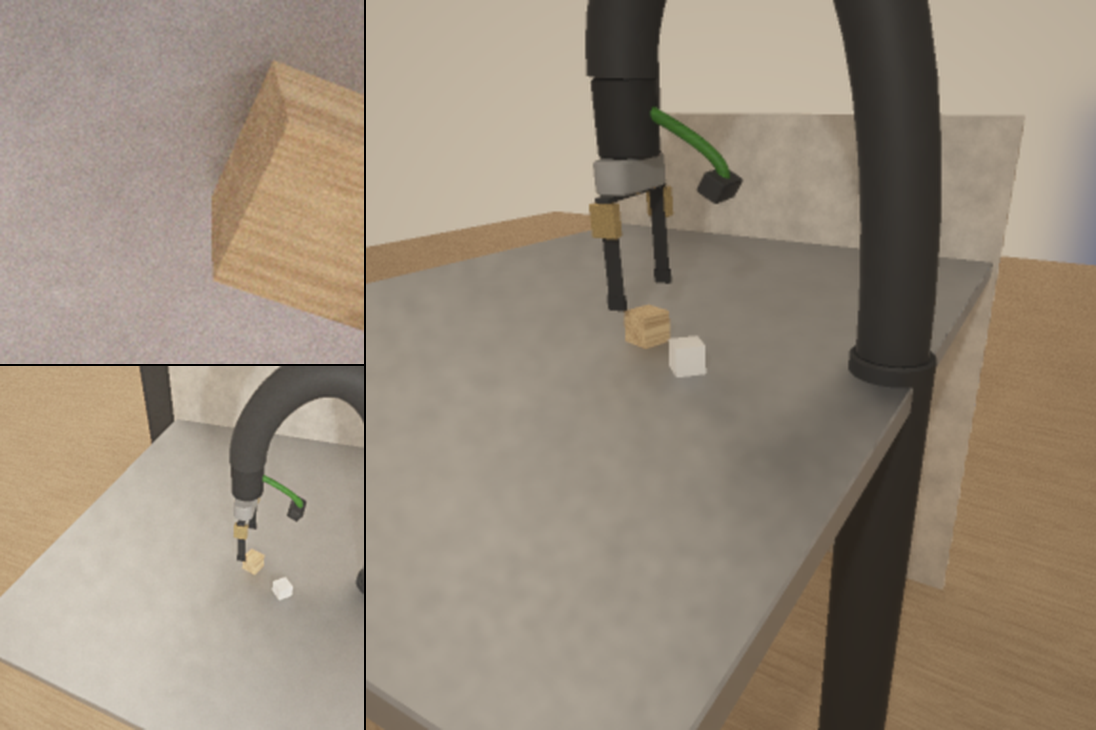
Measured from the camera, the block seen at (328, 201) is 5.8in away.
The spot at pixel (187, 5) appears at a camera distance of 6.6in.
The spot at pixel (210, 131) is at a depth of 7.1in.
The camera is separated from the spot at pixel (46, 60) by 6.9in.
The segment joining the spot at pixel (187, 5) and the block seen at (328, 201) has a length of 2.2in.
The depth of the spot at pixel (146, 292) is 8.0in.
